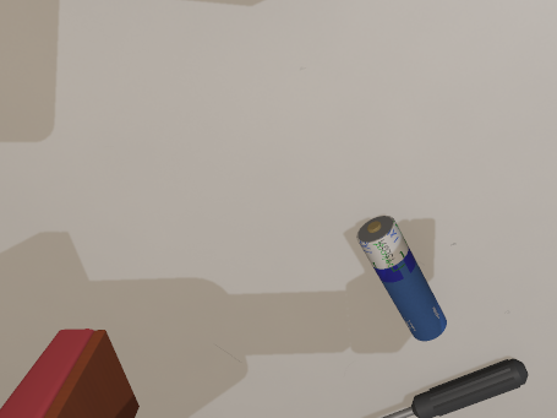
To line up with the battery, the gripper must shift right.
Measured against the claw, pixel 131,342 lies left.
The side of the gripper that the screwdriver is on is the right.
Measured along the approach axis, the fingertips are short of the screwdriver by 6.3 centimetres.
